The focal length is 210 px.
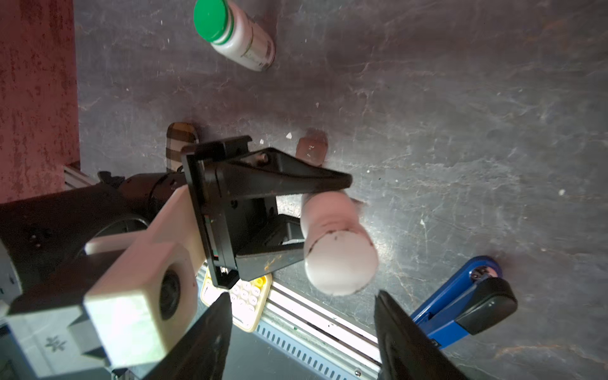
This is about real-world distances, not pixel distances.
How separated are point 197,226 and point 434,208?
279 mm

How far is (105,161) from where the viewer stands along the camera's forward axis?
481 mm

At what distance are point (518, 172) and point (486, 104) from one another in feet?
0.267

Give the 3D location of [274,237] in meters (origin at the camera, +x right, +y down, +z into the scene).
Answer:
(-0.020, 0.038, 0.163)

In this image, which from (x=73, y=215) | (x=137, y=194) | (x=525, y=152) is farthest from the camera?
(x=525, y=152)

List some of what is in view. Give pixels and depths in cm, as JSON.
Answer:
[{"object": "small white bottle", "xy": [339, 256], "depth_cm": 8.8}]

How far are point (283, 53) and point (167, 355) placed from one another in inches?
12.94

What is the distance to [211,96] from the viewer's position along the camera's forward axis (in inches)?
14.10

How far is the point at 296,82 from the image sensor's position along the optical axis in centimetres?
30.6

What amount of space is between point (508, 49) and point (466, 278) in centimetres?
25.1

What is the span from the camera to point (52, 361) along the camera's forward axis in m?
0.070

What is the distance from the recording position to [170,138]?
0.362 metres

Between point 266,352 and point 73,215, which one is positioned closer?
point 73,215

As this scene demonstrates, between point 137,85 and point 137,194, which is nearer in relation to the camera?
point 137,194

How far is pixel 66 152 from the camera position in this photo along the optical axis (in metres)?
0.536

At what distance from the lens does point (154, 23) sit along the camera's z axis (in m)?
0.368

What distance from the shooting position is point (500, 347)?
284mm

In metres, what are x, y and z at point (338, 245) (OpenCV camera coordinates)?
(0.015, 0.023, 0.087)
